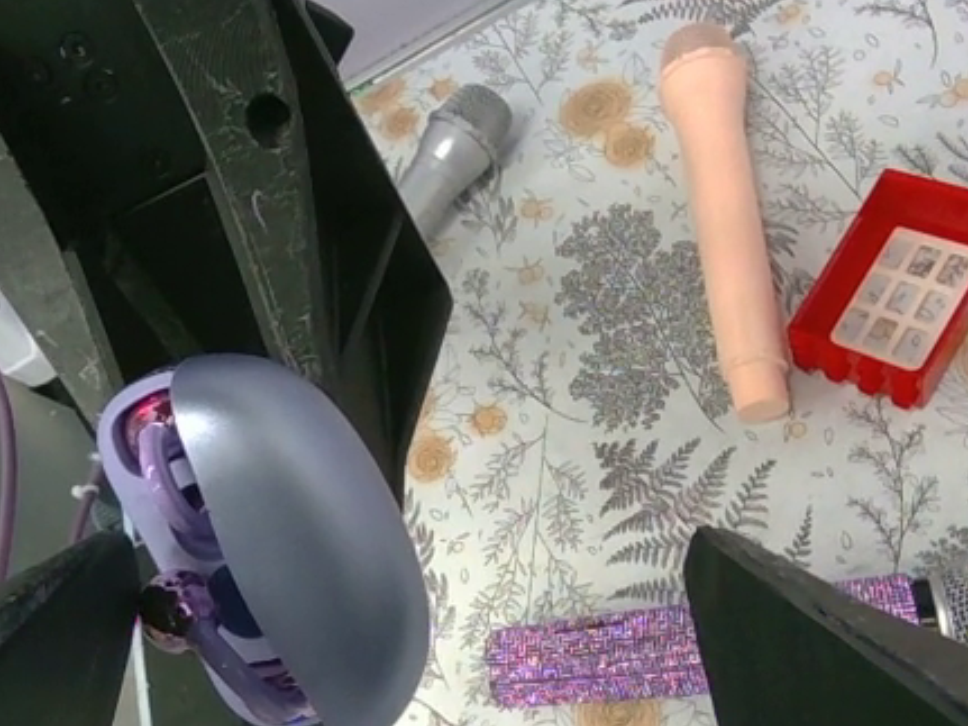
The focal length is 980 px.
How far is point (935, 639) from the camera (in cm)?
9.7
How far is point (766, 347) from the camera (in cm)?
45.9
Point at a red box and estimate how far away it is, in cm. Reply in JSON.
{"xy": [901, 291], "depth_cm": 46.6}
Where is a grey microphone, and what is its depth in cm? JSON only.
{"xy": [470, 122], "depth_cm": 58.8}
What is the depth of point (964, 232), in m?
0.457
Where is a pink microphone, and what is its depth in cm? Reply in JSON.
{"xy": [704, 66], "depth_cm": 51.9}
